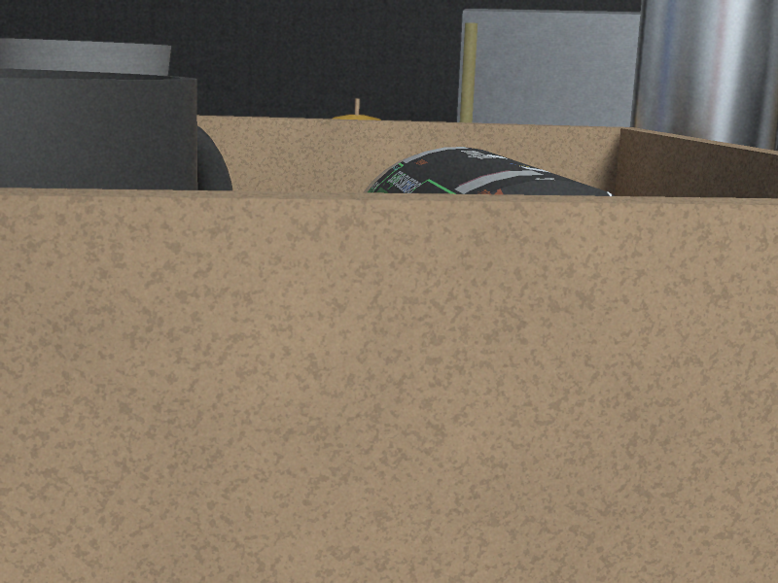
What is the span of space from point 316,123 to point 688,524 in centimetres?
20.3

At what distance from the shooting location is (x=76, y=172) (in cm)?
16.3

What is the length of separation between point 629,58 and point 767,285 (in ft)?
6.371

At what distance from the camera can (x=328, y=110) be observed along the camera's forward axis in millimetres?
3389

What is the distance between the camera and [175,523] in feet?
0.469

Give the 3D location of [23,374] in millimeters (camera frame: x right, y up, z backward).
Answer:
(-50, -11, -134)

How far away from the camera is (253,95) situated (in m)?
3.460

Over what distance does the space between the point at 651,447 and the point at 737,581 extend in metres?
0.031

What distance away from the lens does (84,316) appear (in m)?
0.134

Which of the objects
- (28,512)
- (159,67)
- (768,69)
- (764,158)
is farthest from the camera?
(159,67)

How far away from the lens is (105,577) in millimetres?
143

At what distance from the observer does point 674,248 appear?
0.147 metres

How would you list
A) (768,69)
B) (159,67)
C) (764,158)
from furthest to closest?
(159,67) > (768,69) > (764,158)

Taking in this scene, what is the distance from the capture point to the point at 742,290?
15.1 cm

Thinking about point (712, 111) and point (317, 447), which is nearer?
point (317, 447)

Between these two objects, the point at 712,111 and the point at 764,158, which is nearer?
the point at 764,158

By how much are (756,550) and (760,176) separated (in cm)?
12.4

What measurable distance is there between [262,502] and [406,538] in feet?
0.077

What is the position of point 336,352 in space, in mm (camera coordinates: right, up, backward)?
(-8, -9, -141)

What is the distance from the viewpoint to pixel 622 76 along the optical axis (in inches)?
78.52

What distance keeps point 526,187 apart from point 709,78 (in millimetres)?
223

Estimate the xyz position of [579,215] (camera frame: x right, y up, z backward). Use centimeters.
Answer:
(2.8, 1.1, -14.3)
